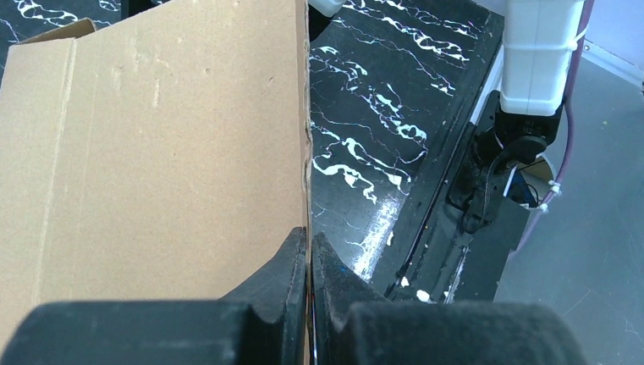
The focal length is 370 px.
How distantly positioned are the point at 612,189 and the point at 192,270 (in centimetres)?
62.2

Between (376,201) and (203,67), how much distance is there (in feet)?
1.047

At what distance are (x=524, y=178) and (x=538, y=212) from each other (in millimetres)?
52

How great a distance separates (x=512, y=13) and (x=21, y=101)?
1.283ft

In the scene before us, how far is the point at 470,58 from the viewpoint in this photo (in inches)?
22.90

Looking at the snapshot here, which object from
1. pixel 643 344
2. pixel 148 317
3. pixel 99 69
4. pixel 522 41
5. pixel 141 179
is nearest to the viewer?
pixel 148 317

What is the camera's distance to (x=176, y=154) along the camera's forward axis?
206 millimetres

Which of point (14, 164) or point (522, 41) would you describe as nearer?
point (14, 164)

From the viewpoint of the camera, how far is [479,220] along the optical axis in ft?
1.621

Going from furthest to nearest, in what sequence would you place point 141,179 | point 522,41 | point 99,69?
point 522,41
point 99,69
point 141,179

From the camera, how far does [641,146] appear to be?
58.1cm

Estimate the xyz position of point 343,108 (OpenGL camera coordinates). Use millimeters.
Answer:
(29, 103, -518)

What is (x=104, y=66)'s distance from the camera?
0.802 ft

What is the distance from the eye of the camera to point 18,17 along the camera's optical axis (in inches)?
18.95

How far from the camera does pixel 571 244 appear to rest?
0.513 meters

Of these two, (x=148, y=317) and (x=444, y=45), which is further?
(x=444, y=45)

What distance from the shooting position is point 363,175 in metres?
0.493

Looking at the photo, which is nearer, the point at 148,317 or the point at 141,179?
the point at 148,317

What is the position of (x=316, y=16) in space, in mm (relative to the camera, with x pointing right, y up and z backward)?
(-6, 169, -378)

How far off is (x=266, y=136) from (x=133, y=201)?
9.2 centimetres

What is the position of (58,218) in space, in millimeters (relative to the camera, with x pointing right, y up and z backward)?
(-170, -23, -229)

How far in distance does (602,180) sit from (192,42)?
0.606m

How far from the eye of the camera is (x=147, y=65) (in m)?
0.231
